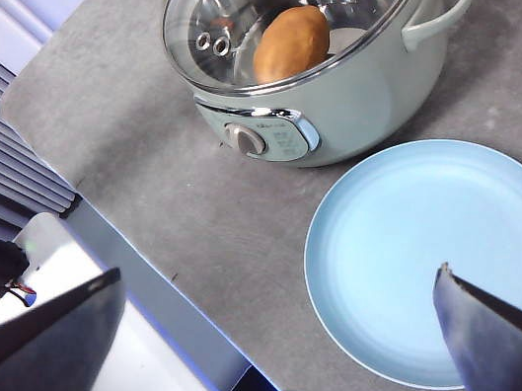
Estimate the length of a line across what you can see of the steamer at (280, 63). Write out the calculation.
Physical size ~ 23.8 cm
Edge pixels: (171, 63), (443, 63)
Size in the image = 443 - 171 = 272 px
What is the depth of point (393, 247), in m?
0.380
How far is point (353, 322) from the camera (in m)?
0.366
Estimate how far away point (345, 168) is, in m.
0.437
